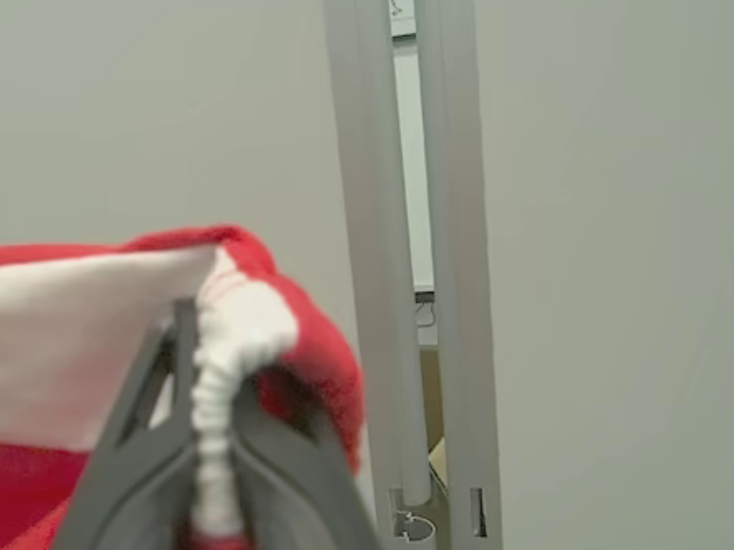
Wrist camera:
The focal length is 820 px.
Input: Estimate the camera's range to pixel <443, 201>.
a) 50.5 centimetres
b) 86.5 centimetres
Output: a
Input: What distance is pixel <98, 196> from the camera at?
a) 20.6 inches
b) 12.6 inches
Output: a
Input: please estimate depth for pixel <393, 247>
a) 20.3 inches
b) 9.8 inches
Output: a
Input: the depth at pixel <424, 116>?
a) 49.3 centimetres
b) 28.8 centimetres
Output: a
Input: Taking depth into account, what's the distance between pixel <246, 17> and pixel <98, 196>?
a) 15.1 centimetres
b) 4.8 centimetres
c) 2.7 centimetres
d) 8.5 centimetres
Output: a
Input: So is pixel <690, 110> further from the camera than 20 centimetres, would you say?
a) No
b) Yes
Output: b
